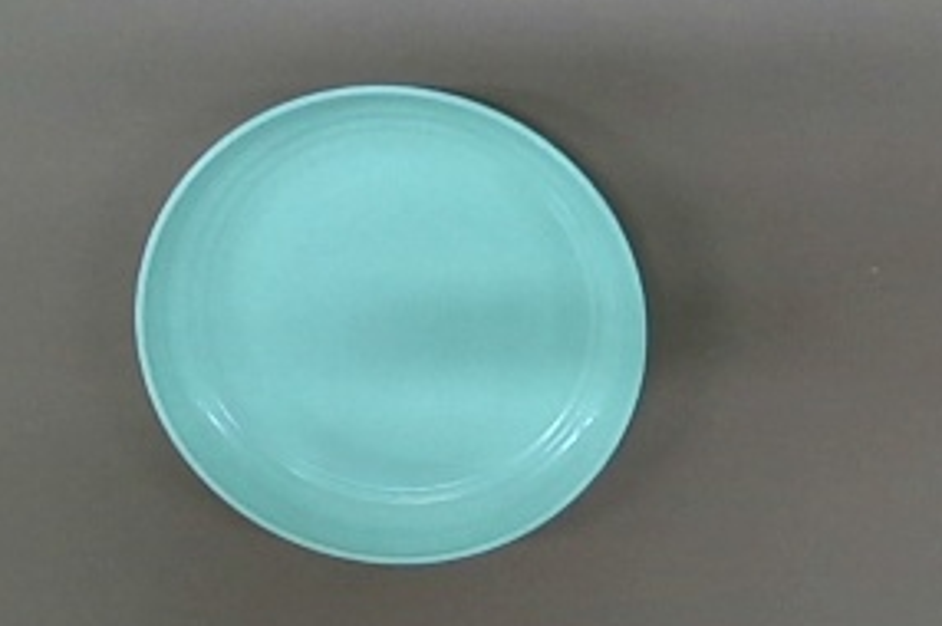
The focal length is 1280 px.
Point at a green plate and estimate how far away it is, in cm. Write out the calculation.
Location: (390, 291)
Opposite edges: (136, 324), (643, 324)
Apparent size = 643 - 136 = 507 px
Real size: about 19.6 cm
Depth = focal length * real size / apparent size = 1280 * 19.6 / 507 = 49.5 cm
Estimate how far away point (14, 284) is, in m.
0.51
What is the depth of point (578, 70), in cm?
48.8
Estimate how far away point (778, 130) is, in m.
0.49
